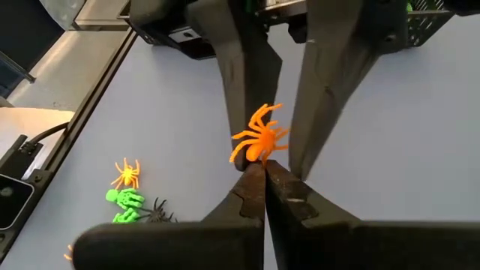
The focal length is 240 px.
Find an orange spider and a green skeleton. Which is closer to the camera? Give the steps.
Orange spider: pixel (264, 145), depth ~ 10.5 cm
Green skeleton: pixel (125, 197), depth ~ 22.1 cm
Depths: 10.5 < 22.1
Closer to the camera: orange spider
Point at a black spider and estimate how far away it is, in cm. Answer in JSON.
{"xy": [157, 216], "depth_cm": 21.6}
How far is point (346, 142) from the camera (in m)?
0.226
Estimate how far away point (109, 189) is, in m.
0.240
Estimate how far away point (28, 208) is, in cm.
23.5
